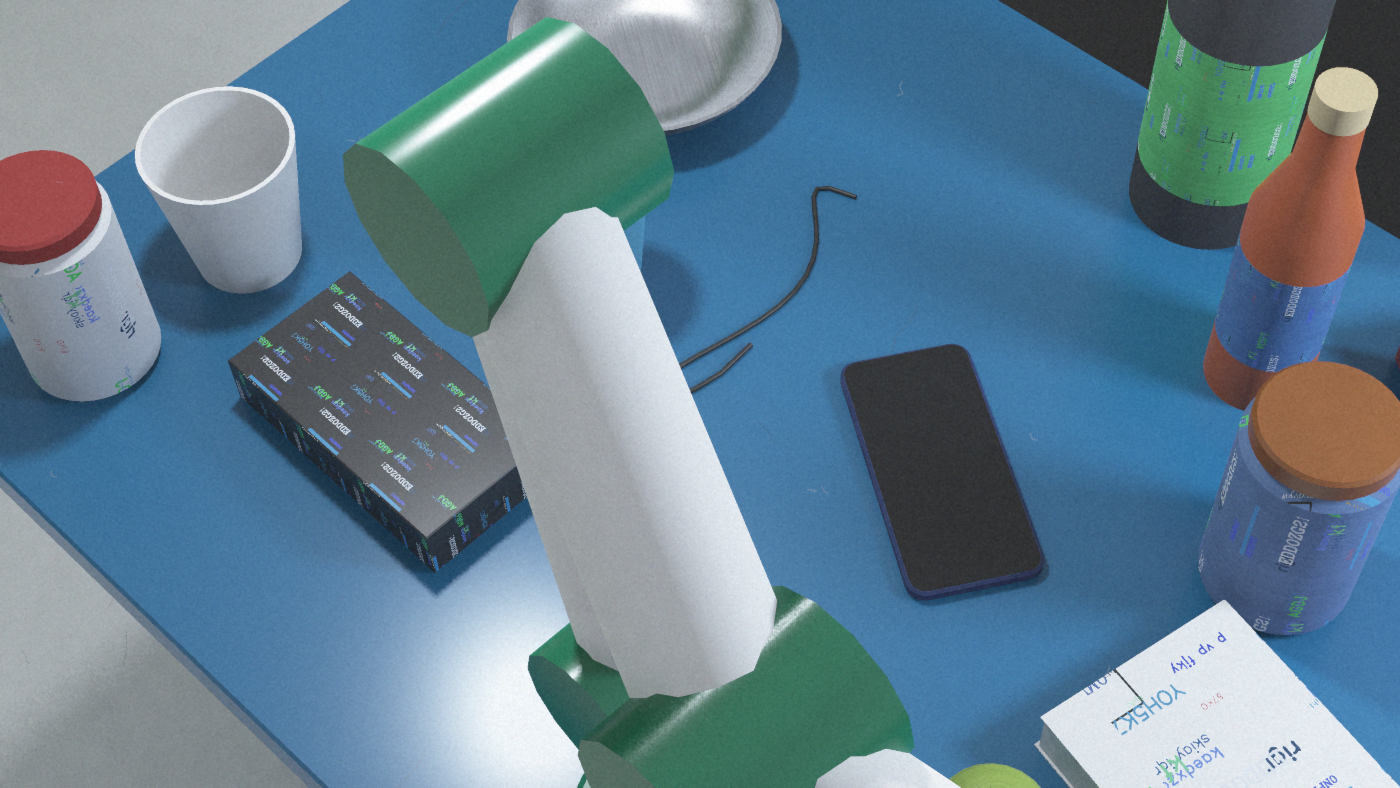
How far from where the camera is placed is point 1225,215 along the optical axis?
4.000 ft

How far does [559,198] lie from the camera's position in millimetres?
657

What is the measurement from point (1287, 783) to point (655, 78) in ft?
1.973

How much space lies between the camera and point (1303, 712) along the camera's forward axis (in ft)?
3.378

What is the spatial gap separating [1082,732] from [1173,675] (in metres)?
0.058

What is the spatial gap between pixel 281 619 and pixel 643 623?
0.509 meters

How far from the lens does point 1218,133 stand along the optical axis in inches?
45.85

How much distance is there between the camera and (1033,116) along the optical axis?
1.312m

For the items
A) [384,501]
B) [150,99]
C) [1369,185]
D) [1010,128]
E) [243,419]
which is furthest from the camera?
[150,99]

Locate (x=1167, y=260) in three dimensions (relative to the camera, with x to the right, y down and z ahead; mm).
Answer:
(281, -80, 1241)

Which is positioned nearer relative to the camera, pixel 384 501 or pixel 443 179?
pixel 443 179

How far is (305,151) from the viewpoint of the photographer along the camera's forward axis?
51.66 inches

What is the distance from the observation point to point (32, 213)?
1102 millimetres

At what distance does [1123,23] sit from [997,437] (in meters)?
0.575

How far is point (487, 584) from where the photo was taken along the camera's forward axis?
112.2cm

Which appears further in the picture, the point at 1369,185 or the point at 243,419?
the point at 1369,185

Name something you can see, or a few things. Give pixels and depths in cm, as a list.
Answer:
- bowl [676,48]: 135.1 cm

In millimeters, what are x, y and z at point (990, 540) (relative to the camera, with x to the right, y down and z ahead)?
(157, 79, 1120)
